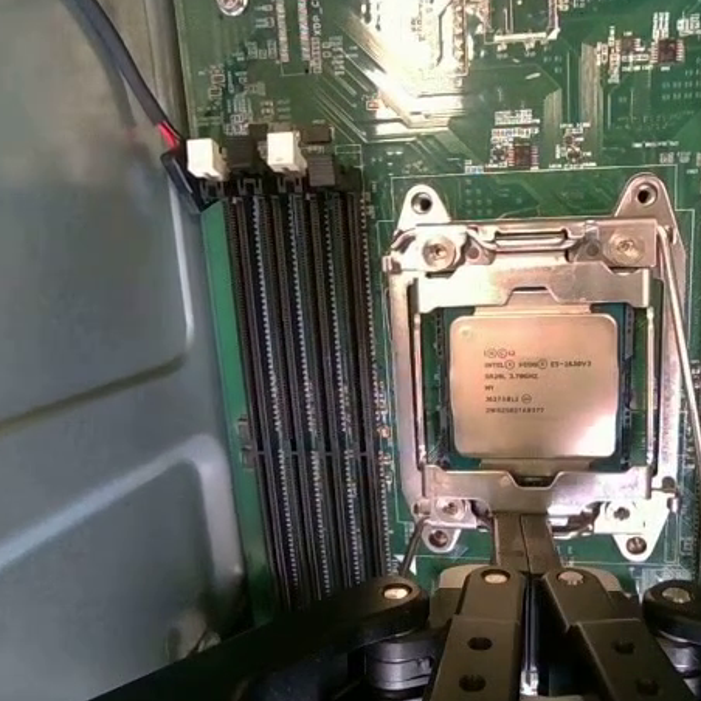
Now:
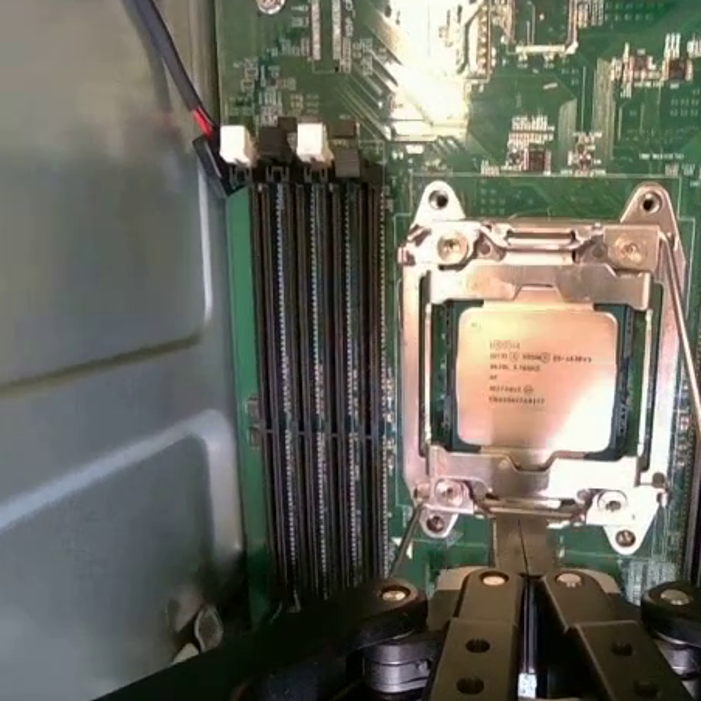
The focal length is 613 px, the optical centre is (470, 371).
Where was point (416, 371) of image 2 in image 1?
[409, 383]
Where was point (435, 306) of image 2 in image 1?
[424, 315]
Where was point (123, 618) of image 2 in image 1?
[118, 658]
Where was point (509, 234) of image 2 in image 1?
[497, 236]
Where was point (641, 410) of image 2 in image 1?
[647, 412]
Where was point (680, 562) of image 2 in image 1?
[694, 567]
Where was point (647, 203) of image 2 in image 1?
[642, 195]
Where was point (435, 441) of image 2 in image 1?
[432, 457]
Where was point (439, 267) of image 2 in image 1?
[426, 274]
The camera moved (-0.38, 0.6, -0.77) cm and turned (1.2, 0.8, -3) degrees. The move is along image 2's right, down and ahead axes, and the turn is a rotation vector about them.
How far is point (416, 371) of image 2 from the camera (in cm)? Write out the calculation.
Same point in image 1: (409, 383)
Lens distortion: small
Without the rotation = (409, 383) rotated by (-1.2, -0.8, 3) degrees = (399, 392)
Disparity in y = 392 - 371 = 21 px
Pixels from centre = 392 - 371 = 21 px
Depth = (focal length * move down - pixels from centre * move ahead) / disparity = (613 * 0.6 - 21 * (-0.77)) / 21 = (367.8 - (-16.17)) / 21 = 383.97 / 21 = 18.3 cm
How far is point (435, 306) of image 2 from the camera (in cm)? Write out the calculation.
Same point in image 1: (424, 315)
Lens distortion: small
Without the rotation = (424, 315) rotated by (-1.2, -0.8, 3) degrees = (418, 325)
Disparity in y = 325 - 306 = 19 px
Pixels from centre = 325 - 371 = -46 px
Depth = (focal length * move down - pixels from centre * move ahead) / disparity = (613 * 0.6 - (-46) * (-0.77)) / 19 = (367.8 - 35.42) / 19 = 332.38 / 19 = 17.5 cm
